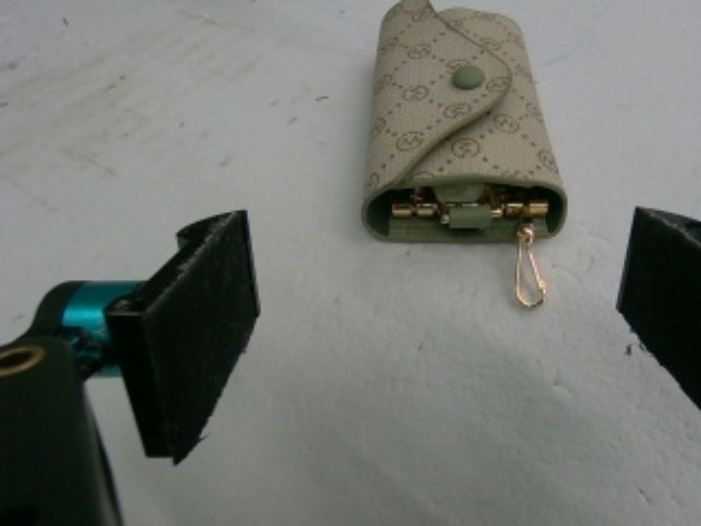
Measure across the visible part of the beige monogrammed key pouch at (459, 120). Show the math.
True size ≈ 5.5 cm
Opposite edges: (373, 120), (542, 120)
Size in the image = 542 - 373 = 169 px
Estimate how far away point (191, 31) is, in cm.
23.3
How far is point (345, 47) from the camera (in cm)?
22.2
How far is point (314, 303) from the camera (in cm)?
14.0
